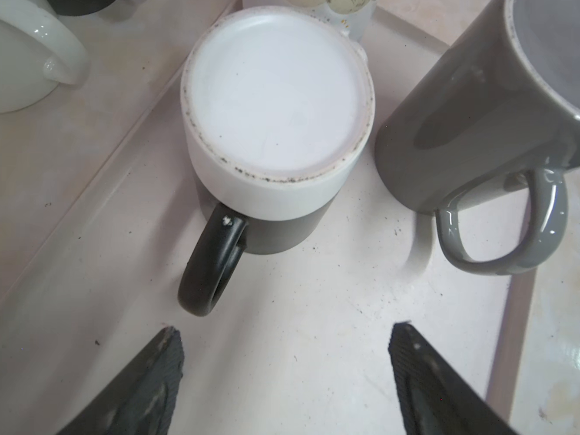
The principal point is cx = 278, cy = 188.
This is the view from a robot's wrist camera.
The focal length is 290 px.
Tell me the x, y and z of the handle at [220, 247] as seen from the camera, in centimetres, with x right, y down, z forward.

(-2.7, 2.7, 12.3)

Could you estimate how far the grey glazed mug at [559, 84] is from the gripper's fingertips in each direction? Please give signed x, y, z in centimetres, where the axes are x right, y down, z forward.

(9.7, -8.2, 0.8)

